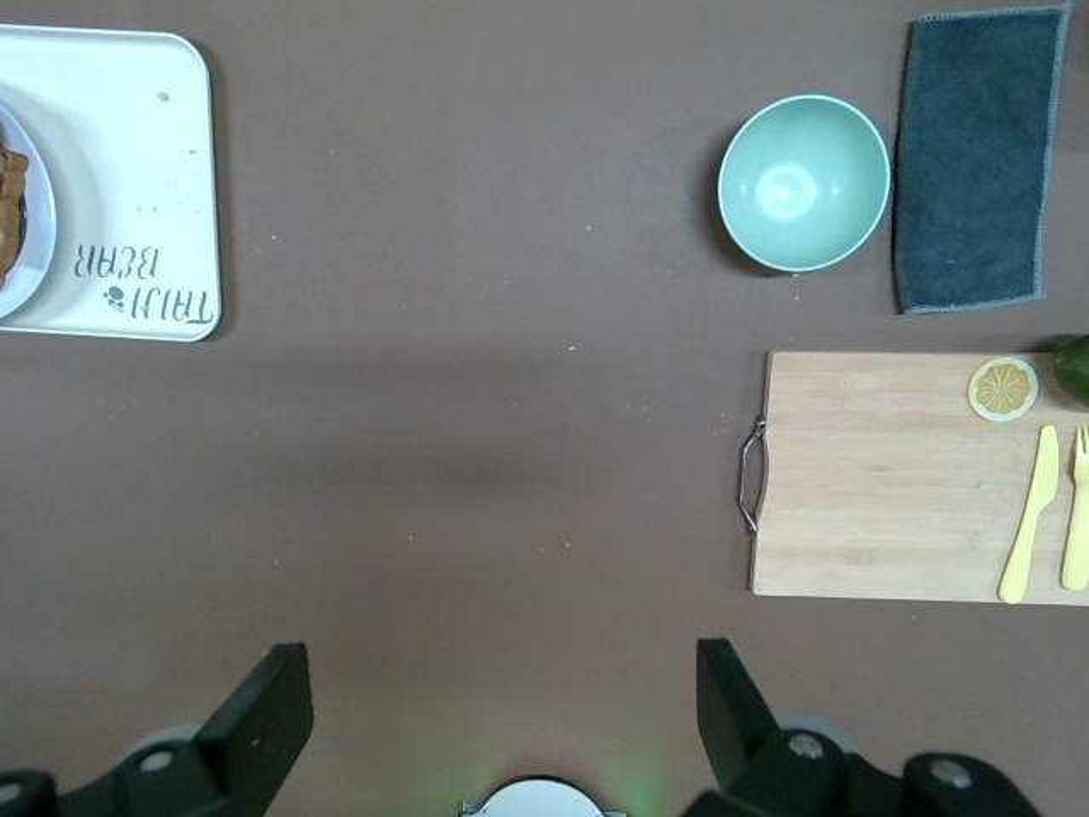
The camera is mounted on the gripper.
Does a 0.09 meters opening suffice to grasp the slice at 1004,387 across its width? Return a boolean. True
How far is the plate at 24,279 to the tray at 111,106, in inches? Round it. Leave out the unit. 7
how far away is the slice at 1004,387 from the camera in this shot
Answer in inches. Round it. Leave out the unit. 23
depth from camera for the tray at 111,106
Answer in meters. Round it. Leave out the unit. 0.59
